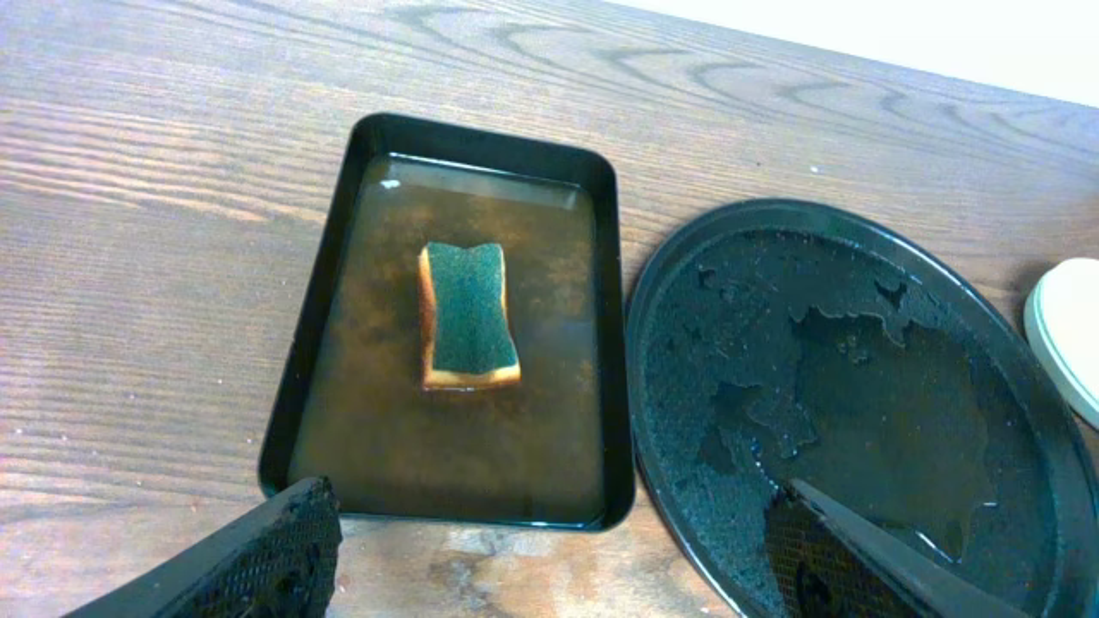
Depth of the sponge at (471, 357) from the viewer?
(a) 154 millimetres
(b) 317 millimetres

(b) 317 millimetres

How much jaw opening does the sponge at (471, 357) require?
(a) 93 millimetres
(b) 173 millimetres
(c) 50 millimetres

(c) 50 millimetres

